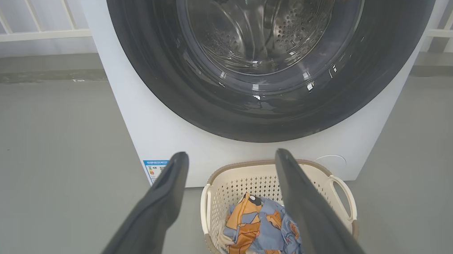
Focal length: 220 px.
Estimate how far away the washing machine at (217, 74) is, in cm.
40.6
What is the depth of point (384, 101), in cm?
45.2
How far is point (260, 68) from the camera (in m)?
0.446
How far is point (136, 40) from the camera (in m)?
0.327
